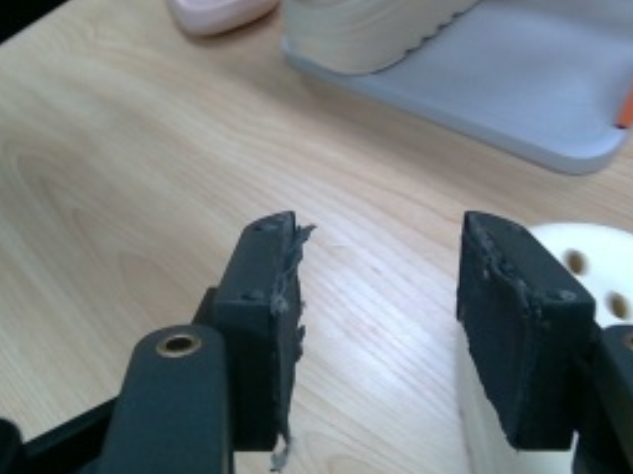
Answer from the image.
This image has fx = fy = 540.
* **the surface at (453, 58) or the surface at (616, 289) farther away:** The surface at (453, 58).
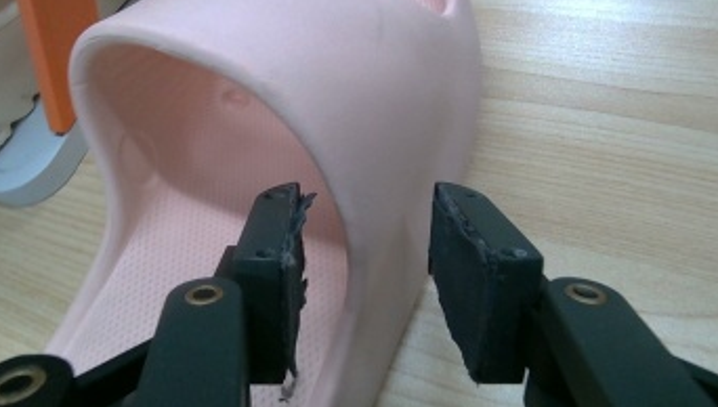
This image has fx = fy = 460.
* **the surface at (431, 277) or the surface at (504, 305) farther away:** The surface at (431, 277).
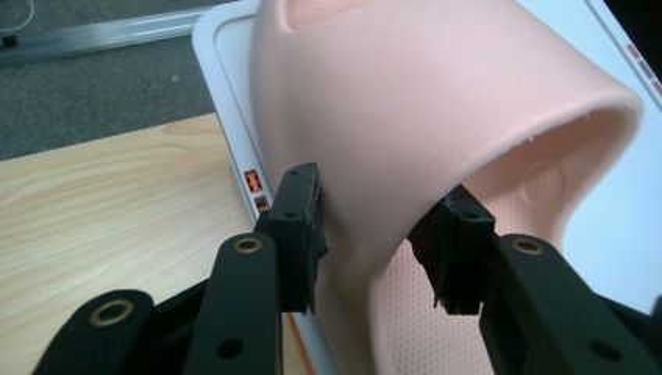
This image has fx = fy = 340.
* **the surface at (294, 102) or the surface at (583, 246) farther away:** The surface at (583, 246).
